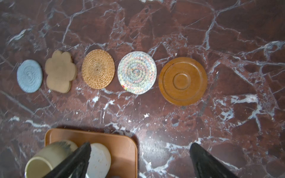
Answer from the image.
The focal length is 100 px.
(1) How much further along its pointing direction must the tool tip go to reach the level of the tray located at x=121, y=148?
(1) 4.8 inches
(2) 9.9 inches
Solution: (1) 4.8 inches
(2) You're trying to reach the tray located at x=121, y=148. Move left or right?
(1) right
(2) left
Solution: (2) left
